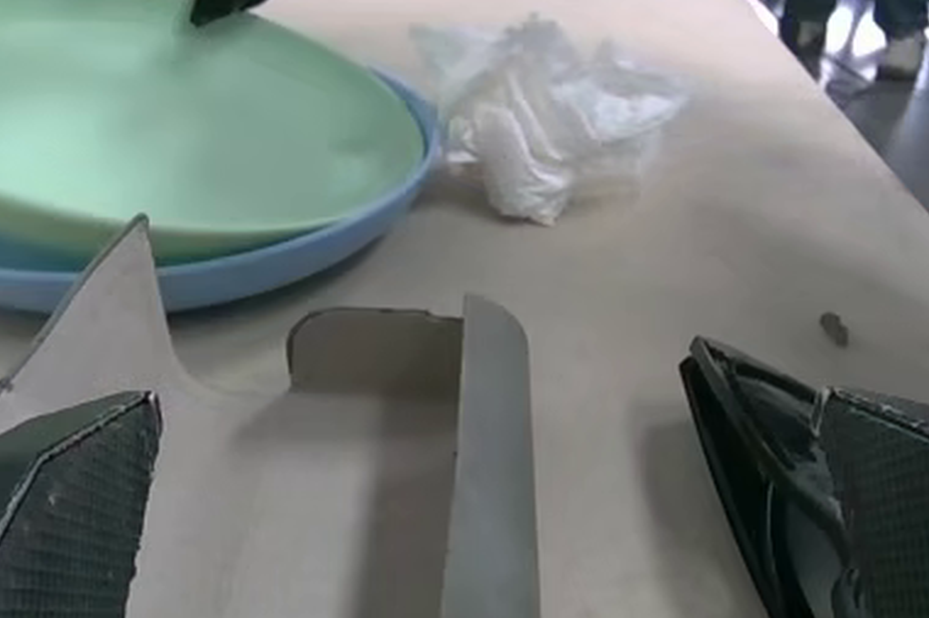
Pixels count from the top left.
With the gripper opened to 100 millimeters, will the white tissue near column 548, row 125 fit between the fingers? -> Yes
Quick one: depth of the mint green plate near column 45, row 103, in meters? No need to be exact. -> 0.31 meters
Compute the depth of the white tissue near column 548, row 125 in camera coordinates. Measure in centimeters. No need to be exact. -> 31 centimeters
